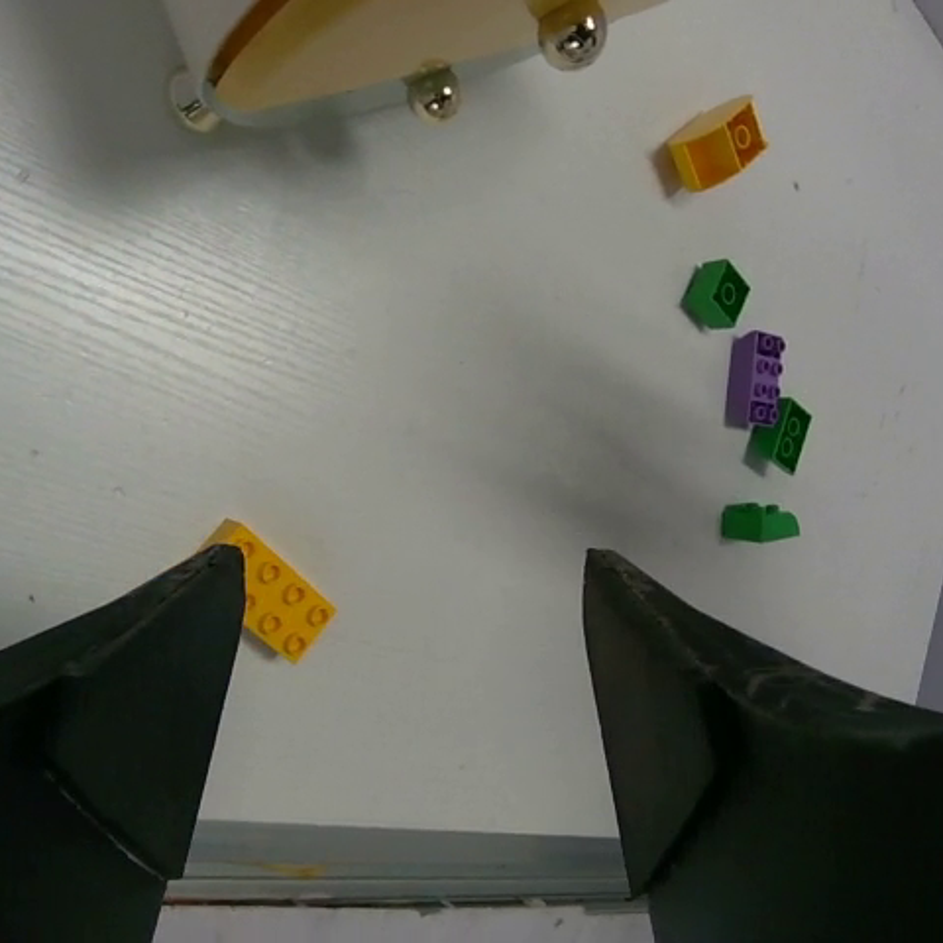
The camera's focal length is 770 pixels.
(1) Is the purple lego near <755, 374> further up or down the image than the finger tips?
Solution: The purple lego near <755, 374> is further up in the image.
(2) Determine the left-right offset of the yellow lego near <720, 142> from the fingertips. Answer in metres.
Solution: Probably 0.169 m to the right.
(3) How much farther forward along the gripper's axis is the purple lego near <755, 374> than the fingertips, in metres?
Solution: The purple lego near <755, 374> is 0.306 m ahead.
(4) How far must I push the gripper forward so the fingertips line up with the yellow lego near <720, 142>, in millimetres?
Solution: Approx. 357 mm.
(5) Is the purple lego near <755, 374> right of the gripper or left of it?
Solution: For the purple lego near <755, 374>, it's right.
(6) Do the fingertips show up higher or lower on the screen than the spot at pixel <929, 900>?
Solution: The fingertips are higher in the picture.
